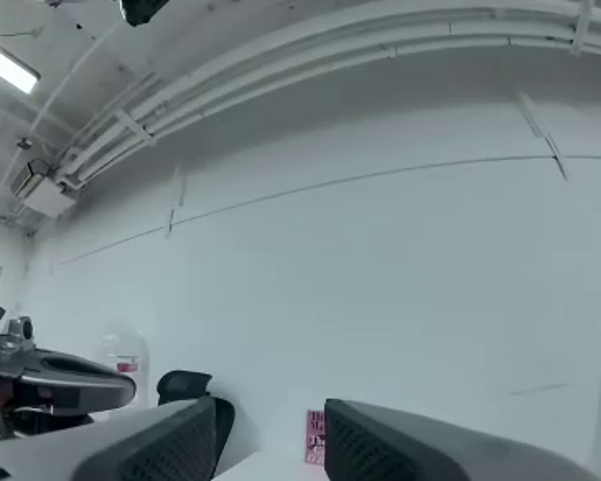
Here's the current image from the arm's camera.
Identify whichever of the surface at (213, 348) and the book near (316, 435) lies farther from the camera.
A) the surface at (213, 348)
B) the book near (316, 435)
A
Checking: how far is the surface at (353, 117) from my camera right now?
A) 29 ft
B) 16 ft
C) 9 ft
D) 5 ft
D
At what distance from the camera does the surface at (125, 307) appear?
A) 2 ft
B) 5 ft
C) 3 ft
B
